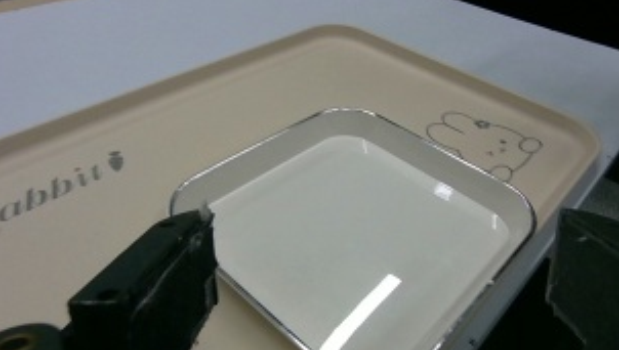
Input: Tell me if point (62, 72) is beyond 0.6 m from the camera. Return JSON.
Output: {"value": false}
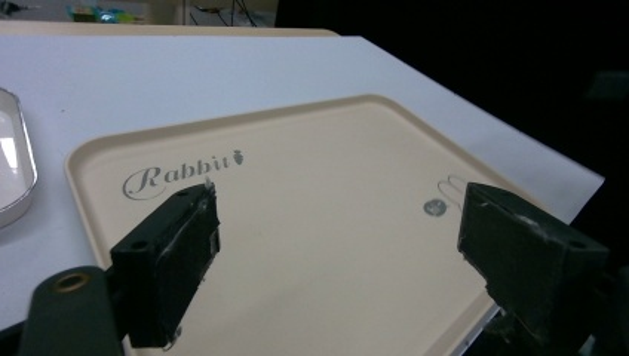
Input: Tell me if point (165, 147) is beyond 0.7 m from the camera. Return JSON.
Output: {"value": false}
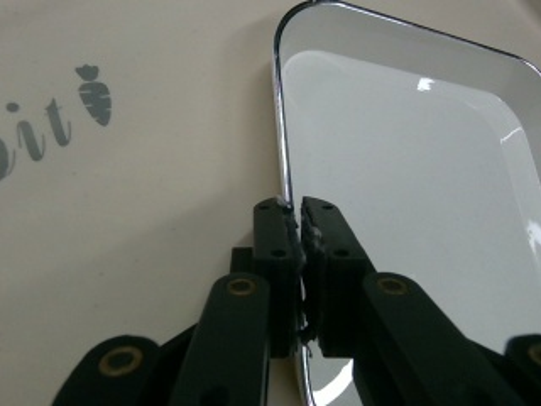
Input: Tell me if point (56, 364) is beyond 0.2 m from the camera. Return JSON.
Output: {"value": false}
